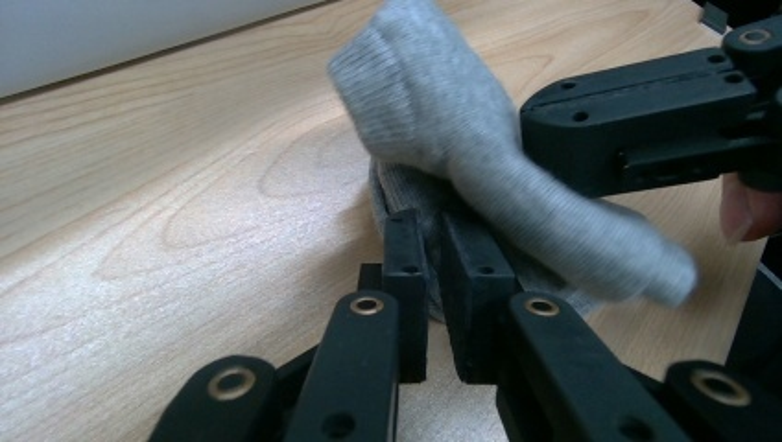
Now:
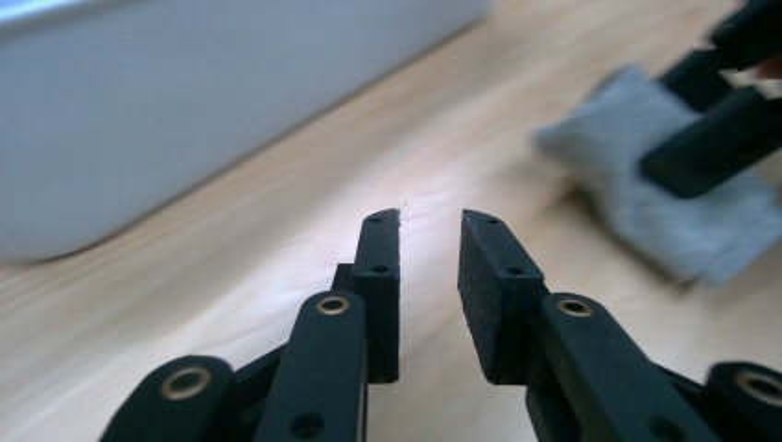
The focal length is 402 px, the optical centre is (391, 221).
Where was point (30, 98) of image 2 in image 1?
out of view
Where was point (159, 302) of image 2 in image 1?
out of view
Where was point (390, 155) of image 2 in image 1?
[286, 109]
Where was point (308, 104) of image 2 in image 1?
[180, 21]
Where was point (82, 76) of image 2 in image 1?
out of view
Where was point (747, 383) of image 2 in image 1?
on the gripper
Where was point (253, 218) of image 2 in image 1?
[65, 167]
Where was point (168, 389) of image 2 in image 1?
on the gripper
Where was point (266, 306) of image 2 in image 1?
[54, 301]
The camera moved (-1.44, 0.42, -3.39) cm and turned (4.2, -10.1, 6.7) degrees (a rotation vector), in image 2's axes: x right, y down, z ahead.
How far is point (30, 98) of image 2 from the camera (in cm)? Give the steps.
In image 1: out of view, so can't triangulate
Depth by eye ≈ 9.6 cm
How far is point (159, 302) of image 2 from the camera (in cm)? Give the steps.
In image 1: out of view, so can't triangulate
Depth by eye ≈ 13.0 cm
